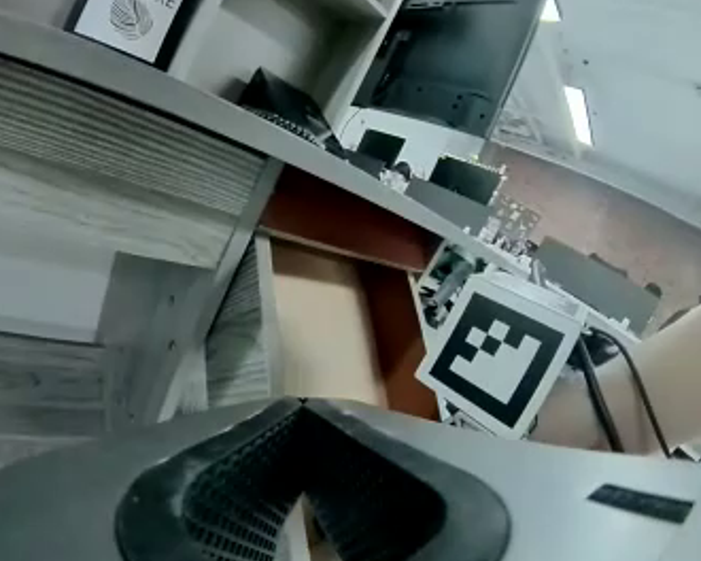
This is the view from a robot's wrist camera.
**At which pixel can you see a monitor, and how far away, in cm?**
462,43, 82.0 centimetres

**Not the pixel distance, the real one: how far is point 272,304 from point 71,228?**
11.3 centimetres

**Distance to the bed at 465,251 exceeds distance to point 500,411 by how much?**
I don't see the bed anywhere in the frame.

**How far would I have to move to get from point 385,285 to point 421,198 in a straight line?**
243.0 centimetres

